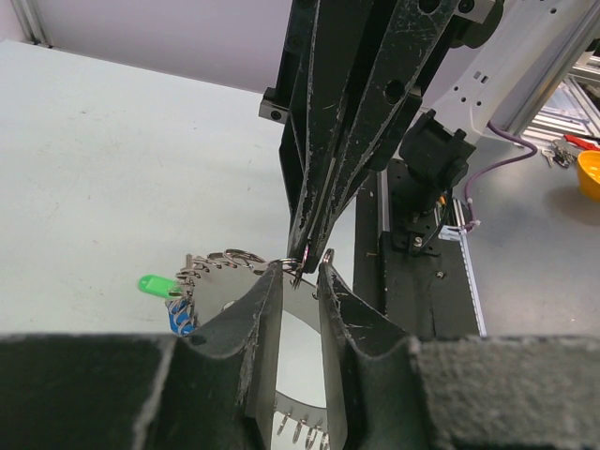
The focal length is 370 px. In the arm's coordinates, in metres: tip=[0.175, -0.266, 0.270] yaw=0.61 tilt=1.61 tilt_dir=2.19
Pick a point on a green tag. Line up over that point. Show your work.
Green tag: at (153, 285)
Spot straight below the gripper: (260, 429)
Error right in the picture ≈ -0.133 m
Error up in the picture ≈ 0.142 m
Picture right, in the arm's axes = (cos(yaw), sin(yaw)) = (cos(0.61), sin(0.61)) = (0.820, 0.573)
Picture up, in the arm's axes = (-sin(yaw), cos(yaw)) = (-0.573, 0.820)
Move = error right × picture right + error up × picture up = -0.133 × (0.820, 0.573) + 0.142 × (-0.573, 0.820) = (-0.190, 0.040) m
Goal = tip + move = (0.175, -0.266) + (-0.190, 0.040) = (-0.015, -0.226) m
Length of the move = √((-0.190)² + 0.040²) = 0.194 m
Already lined up (within 0.02 m)? 0.194 ≥ 0.02, so no
